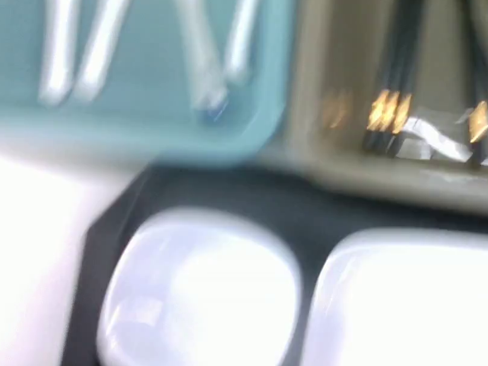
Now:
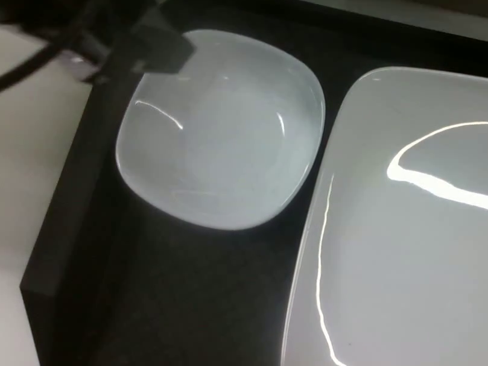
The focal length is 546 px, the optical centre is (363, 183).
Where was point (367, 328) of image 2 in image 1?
out of view
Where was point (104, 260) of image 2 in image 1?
out of view
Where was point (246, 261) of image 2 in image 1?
out of view
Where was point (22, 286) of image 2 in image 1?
out of view
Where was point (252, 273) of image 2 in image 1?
out of view
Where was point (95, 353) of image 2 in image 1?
out of view
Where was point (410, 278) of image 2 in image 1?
out of view
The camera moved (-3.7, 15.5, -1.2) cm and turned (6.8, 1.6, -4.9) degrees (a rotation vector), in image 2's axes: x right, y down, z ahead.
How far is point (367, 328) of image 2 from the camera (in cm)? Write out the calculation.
Match in image 1: out of view, so can't triangulate
Estimated depth ~ 34.8 cm
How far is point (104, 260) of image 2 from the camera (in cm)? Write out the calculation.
Match in image 1: out of view, so can't triangulate
Estimated depth ~ 36.4 cm
